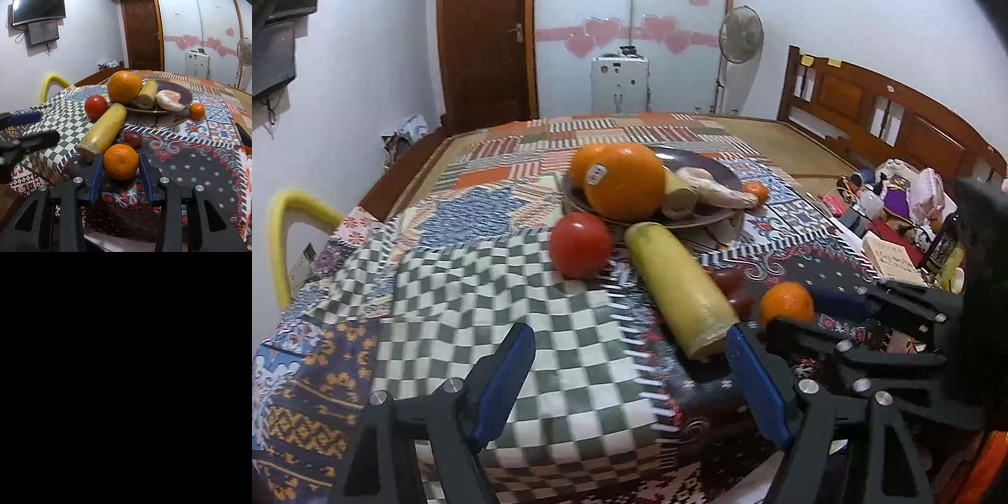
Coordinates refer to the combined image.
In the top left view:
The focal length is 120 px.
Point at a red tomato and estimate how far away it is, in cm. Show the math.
Location: (95, 106)
Edges: (87, 114), (104, 97)
Span in pixels = √((104 − 87)² + (114 − 97)²) = 24 px
Real span ≈ 4.7 cm
Depth = focal length × real span ÷ span in pixels = 120 × 4.7 ÷ 24 = 23.5 cm
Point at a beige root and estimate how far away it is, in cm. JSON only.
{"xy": [168, 99], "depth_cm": 18.1}
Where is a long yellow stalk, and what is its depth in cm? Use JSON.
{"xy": [103, 129], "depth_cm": 15.4}
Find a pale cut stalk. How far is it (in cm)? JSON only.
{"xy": [146, 94], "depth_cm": 20.6}
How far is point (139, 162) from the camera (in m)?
0.11
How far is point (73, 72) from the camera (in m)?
1.43
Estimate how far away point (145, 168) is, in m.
0.09
